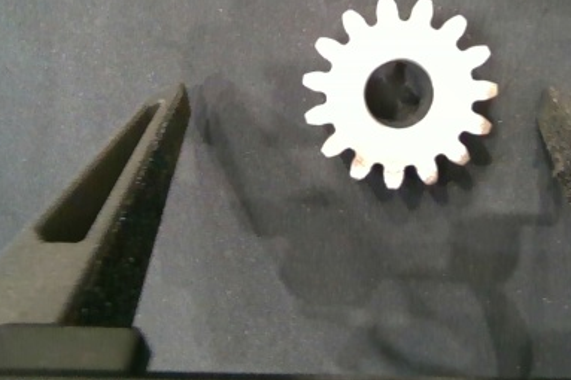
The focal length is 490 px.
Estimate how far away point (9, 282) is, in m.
0.070
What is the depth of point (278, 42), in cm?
13.0
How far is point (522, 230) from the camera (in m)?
0.132
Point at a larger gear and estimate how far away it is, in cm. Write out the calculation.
Location: (398, 39)
Edges: (327, 98), (493, 84)
Size in pixels = sqrt((493 - 327)^2 + (98 - 84)^2) = 167 px
Actual size ≈ 3.8 cm
Distance = focal length * actual size / size in pixels = 490 * 3.8 / 167 = 11.1 cm
